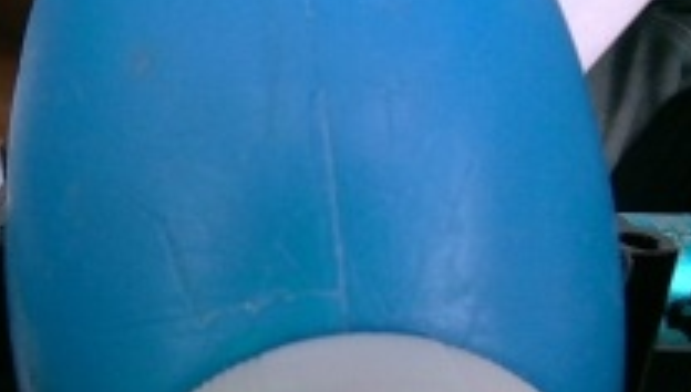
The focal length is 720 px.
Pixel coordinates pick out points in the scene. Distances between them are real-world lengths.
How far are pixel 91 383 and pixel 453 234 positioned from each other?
37mm

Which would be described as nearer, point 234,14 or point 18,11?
point 234,14

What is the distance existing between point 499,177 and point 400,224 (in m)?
0.01

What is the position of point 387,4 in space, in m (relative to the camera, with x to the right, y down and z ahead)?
(0.004, -0.020, 0.075)

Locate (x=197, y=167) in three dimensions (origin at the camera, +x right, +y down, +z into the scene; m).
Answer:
(-0.014, -0.003, 0.067)

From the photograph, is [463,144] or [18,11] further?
[18,11]

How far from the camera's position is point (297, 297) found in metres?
0.07

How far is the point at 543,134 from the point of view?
78 mm

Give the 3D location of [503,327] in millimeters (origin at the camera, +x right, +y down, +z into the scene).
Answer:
(14, 12, 71)

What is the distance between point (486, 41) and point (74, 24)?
0.142 feet

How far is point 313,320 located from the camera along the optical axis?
0.07 m

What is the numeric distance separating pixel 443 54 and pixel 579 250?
2.4 cm

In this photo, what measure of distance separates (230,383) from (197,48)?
0.03 meters

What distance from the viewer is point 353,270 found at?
0.219ft

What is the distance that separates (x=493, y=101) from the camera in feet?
0.25

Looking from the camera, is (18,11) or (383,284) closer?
(383,284)

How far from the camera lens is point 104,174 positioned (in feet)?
0.22

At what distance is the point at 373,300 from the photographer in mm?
67

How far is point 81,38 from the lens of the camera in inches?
2.85

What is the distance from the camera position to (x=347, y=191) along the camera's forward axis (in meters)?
0.07
